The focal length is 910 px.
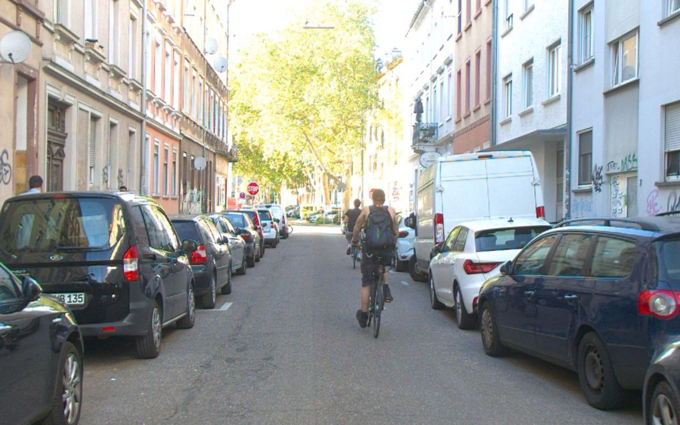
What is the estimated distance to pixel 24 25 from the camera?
18.1 metres

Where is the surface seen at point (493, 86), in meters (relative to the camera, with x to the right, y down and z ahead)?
(5.12, -4.02, 30.48)

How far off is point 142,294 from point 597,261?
14.6 feet

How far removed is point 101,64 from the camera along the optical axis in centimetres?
2430

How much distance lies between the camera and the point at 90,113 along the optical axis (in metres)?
23.5

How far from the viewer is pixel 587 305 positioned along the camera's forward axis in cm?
780

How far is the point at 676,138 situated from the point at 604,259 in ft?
28.3

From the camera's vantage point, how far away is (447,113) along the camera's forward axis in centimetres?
4191

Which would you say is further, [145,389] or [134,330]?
[134,330]

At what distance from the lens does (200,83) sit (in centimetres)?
4599

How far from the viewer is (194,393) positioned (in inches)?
303

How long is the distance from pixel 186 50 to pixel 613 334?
3577cm

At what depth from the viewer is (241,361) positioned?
925 cm

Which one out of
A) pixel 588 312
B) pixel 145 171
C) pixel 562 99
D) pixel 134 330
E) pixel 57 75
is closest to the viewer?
pixel 588 312

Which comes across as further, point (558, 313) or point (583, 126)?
point (583, 126)

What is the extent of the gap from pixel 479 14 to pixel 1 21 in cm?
2065

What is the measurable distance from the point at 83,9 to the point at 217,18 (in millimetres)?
30556

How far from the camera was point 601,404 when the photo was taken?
753cm

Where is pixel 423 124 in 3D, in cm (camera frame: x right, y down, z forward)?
(472, -472, 5144)

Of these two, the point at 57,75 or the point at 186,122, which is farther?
the point at 186,122

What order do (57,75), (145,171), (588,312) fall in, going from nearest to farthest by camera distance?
(588,312)
(57,75)
(145,171)

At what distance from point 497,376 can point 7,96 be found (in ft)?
39.4

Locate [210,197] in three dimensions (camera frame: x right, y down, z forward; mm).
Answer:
(-7317, -809, 51530)
